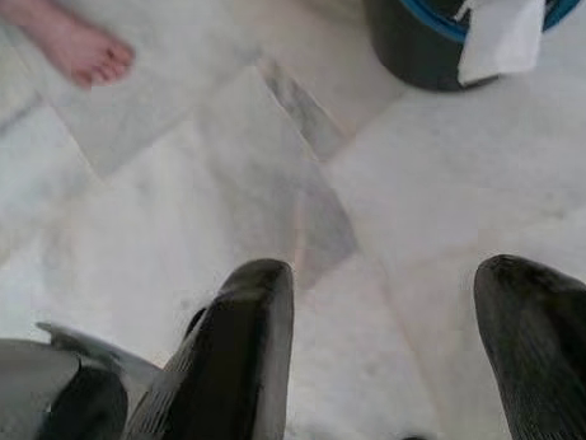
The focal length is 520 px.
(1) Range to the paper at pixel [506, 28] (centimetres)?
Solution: 35.1 cm
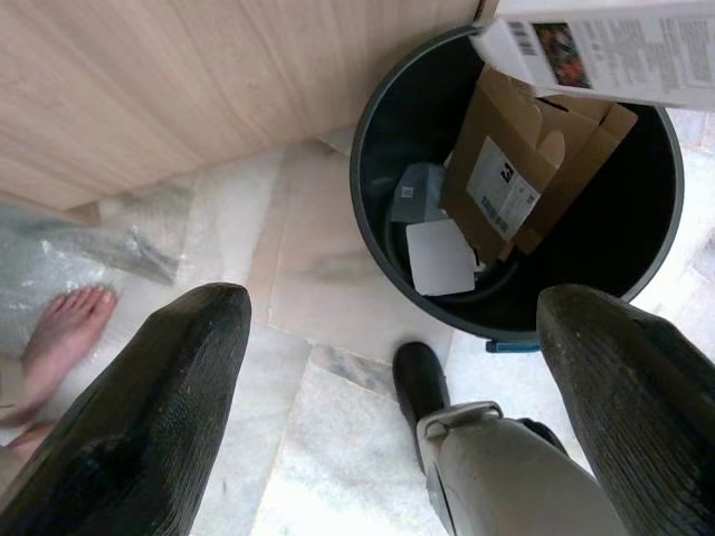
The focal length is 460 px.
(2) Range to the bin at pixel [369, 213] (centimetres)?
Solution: 41.5 cm
